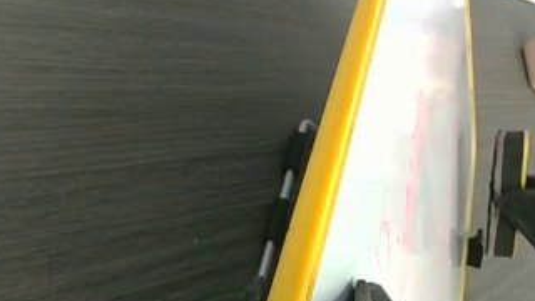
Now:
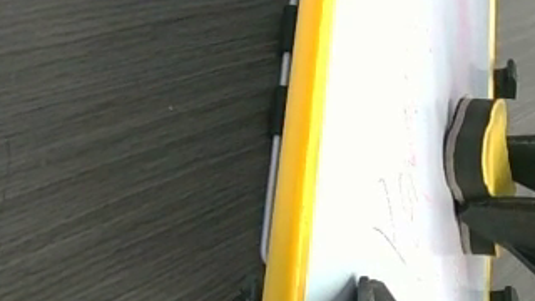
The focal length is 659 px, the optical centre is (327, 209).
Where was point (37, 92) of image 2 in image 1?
[82, 215]
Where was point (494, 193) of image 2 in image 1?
moved
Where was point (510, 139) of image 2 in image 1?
moved
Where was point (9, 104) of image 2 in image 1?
[56, 224]
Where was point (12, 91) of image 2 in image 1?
[60, 211]
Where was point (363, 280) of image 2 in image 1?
moved
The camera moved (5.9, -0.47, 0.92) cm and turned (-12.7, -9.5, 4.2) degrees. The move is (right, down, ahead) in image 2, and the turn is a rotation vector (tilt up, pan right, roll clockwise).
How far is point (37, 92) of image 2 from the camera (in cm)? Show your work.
Match in image 1: (82, 215)
Lens distortion: small
Without the rotation = (82, 215) rotated by (12.7, 9.5, -4.2) degrees = (193, 83)
Parallax in x = 193 - 37 = 156 px
Pixels from centre = 193 - 327 = -134 px
Depth = (focal length · move right - pixels from centre · move ahead) / parallax = (659 · 5.9 - (-134) · 0.92) / 156 = (3888.1 - (-123.28)) / 156 = 4011.38 / 156 = 25.7 cm
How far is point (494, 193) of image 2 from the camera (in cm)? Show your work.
Match in image 1: it moved, so can't triangulate
Estimated depth ≈ 26.8 cm
